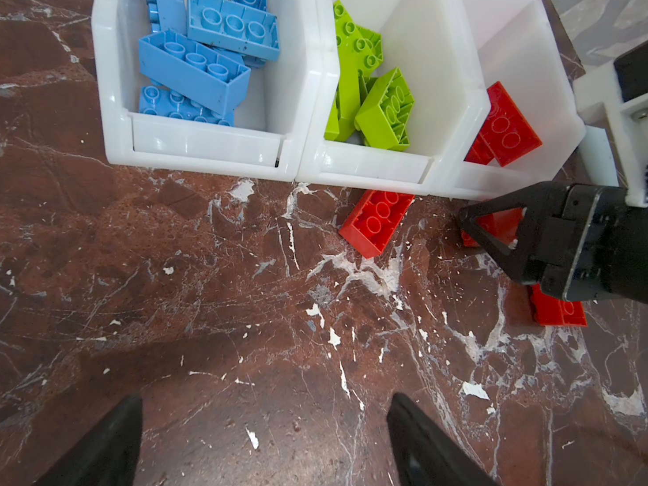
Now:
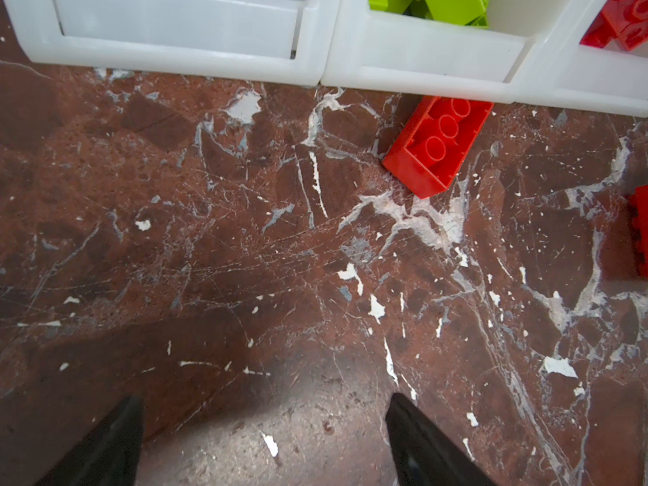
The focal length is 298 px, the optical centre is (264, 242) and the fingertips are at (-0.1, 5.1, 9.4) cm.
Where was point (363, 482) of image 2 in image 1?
[322, 472]
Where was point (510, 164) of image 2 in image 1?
[433, 235]
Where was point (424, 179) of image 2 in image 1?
[369, 245]
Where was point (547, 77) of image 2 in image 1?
[447, 181]
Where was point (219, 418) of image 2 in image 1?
[216, 416]
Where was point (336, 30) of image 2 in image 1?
[304, 151]
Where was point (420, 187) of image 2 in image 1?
[366, 250]
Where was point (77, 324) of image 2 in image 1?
[118, 340]
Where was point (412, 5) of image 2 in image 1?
[355, 132]
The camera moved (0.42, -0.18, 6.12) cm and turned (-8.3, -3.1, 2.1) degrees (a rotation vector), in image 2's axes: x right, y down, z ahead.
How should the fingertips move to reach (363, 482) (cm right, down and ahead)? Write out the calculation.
In image 1: (322, 472)
Lens distortion: small
Without the rotation = (322, 472) rotated by (8.3, 3.1, -2.1) degrees = (340, 410)
Shift in y = 410 - 482 = -72 px
Pixels from centre = 410 - 242 = 168 px
Depth = (focal length · move down - pixels from centre · move ahead) / shift = (298 · (-0.18) - 168 · 6.12) / (-72) = (-53.64 - 1028.16) / (-72) = -1081.8 / (-72) = 15.0 cm
Right of the camera ≈ 5.0 cm
Down from the camera ≈ 11.3 cm
From the fingertips = (right, down, depth) - fingertips = (5.0, 11.3, 15.0) - (-0.1, 5.1, 9.4) = (5.1, 6.2, 5.6) cm
If I closed now, would that point be between the fingertips? no
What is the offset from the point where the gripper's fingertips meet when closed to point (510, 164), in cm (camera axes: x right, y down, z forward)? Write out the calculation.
In image 1: (433, 235)
Lens distortion: small
Without the rotation = (433, 235) rotated by (8.3, 3.1, -2.1) degrees = (457, 184)
Shift in x = 457 - 510 = -53 px
Pixels from centre = 457 - 264 = 193 px
Depth = (focal length · move right - pixels from centre · move ahead) / shift = (298 · 0.42 - 193 · 6.12) / (-53) = (125.16 - 1181.16) / (-53) = -1056 / (-53) = 19.9 cm
Right of the camera ≈ 16.5 cm
Down from the camera ≈ -4.9 cm
From the fingertips = (right, down, depth) - fingertips = (16.5, -4.9, 19.9) - (-0.1, 5.1, 9.4) = (16.6, -10.0, 10.5) cm
If I closed now, would that point be between the fingertips? no
